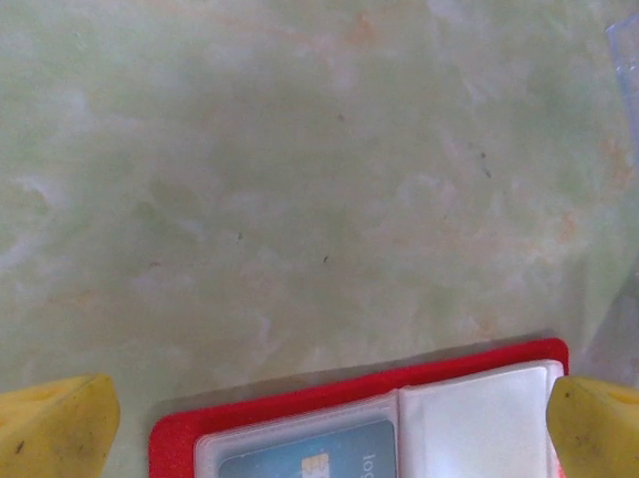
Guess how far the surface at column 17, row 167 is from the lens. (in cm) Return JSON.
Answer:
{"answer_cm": 10.7}
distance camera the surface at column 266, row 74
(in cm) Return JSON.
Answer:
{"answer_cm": 13.5}
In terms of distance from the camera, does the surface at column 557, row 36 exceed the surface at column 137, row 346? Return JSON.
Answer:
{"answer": true}
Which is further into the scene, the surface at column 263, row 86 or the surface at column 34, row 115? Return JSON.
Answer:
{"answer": "surface at column 263, row 86"}
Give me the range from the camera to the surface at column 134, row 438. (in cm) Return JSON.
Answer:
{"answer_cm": 11.4}
